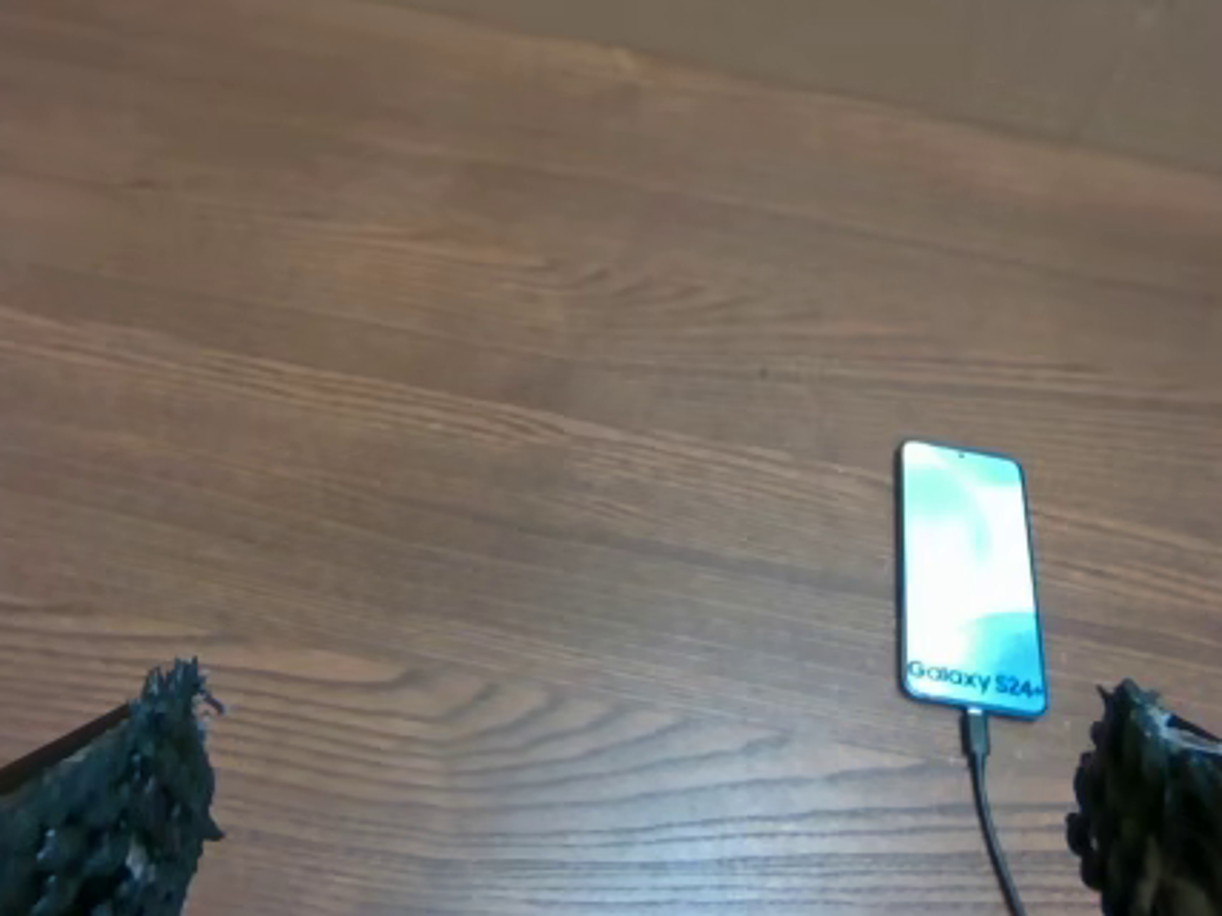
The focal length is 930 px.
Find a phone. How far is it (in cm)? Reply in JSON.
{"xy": [971, 625], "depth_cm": 48.7}
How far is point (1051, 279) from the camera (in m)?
0.668
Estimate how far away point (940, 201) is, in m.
0.704
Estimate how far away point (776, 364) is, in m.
0.583
